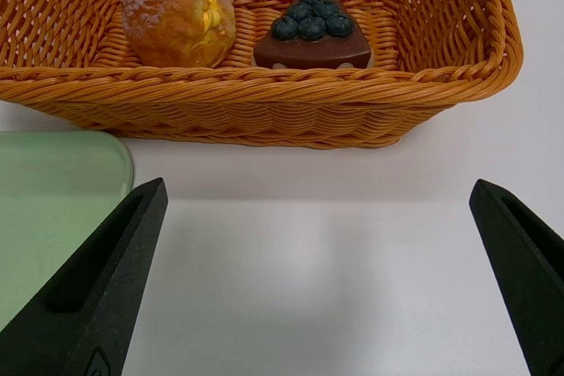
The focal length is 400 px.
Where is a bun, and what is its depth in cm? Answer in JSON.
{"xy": [177, 18], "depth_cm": 24.2}
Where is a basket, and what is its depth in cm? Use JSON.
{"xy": [25, 46], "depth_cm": 24.4}
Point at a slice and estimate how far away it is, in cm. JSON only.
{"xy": [313, 40], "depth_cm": 22.9}
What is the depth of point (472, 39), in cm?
20.8
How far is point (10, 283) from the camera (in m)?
0.23
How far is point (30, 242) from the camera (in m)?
0.24
